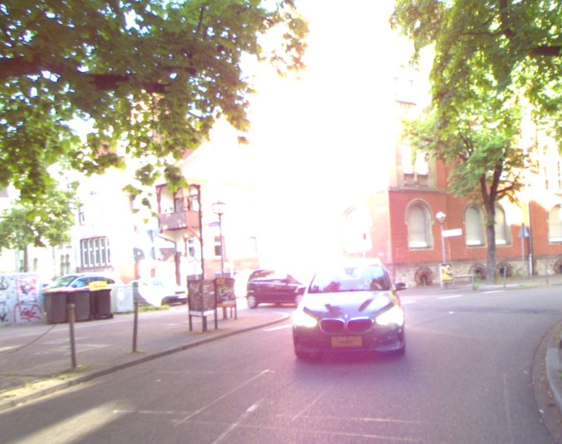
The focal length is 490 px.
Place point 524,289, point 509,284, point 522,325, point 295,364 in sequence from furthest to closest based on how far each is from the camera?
point 509,284 > point 524,289 > point 522,325 > point 295,364

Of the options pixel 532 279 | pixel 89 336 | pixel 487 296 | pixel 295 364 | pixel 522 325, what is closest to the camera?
pixel 295 364

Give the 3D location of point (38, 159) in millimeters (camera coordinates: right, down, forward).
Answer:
(-5125, -1290, 11163)

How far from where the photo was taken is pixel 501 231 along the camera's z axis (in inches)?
1155

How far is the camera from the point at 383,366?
7499mm

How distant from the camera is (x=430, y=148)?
2374cm

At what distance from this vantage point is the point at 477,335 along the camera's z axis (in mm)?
9882

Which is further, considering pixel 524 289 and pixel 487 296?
pixel 524 289

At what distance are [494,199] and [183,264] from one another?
26.5 metres

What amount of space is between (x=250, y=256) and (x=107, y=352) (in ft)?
111

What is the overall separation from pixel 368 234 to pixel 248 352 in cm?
1771

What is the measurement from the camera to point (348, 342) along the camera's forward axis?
7.30 meters

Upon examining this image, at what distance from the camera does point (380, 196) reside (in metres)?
25.7

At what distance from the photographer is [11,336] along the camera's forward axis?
13.7 meters

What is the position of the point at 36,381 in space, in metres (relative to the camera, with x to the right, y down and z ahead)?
(-3.71, 2.47, 7.69)

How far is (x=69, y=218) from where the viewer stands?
1153 inches

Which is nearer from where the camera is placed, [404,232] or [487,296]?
[487,296]

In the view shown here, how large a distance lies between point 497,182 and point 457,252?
16.4ft

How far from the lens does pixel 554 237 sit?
98.6 feet

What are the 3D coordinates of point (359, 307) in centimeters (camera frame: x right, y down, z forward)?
(129, 135, 759)

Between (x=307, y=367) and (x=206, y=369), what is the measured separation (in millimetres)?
1776

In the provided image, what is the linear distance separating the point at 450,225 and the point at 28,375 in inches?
946

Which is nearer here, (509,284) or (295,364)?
(295,364)
